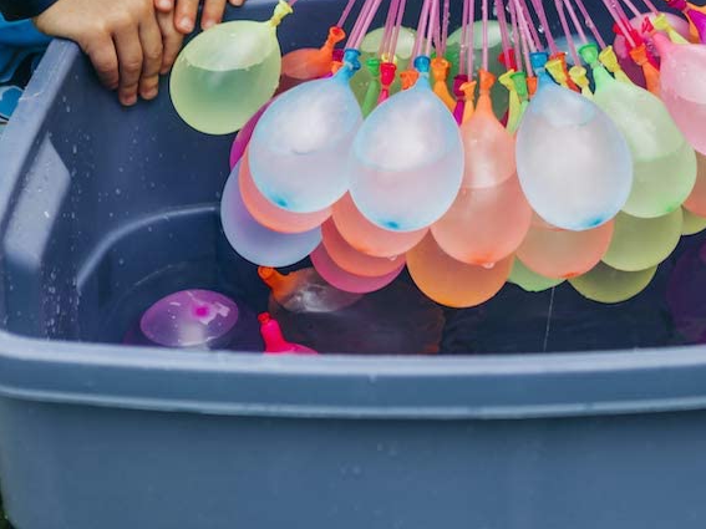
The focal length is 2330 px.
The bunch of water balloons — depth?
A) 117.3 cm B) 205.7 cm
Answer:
A) 117.3 cm
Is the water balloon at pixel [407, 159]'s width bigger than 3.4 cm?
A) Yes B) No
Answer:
A) Yes
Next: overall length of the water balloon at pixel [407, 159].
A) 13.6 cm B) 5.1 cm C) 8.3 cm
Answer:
C) 8.3 cm
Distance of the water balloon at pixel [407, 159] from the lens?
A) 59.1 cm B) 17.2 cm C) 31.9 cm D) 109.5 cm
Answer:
D) 109.5 cm
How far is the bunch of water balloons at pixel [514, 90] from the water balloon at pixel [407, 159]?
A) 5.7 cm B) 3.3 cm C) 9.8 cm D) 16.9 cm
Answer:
C) 9.8 cm
